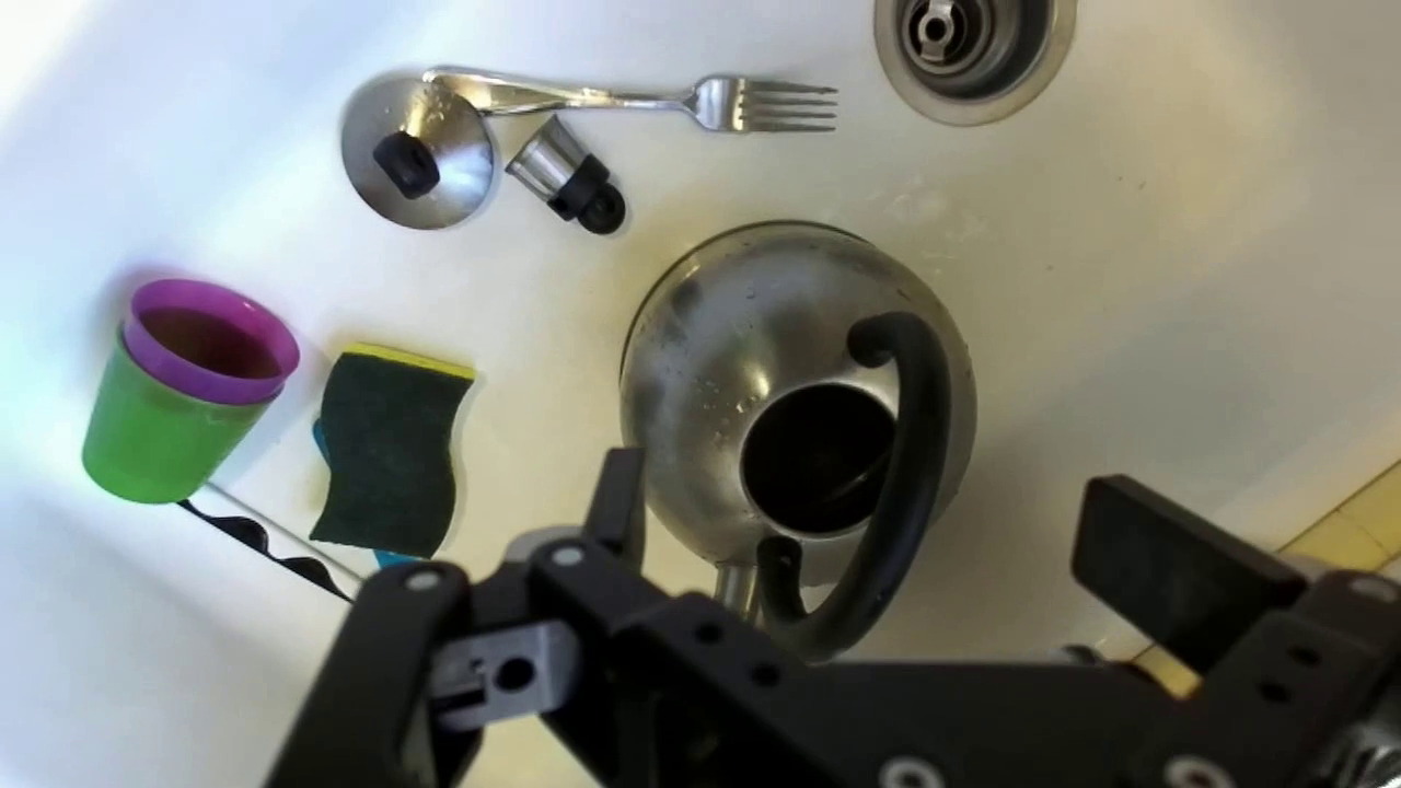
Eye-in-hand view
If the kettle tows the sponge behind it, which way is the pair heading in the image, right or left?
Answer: Right
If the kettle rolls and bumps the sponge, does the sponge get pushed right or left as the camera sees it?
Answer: Left
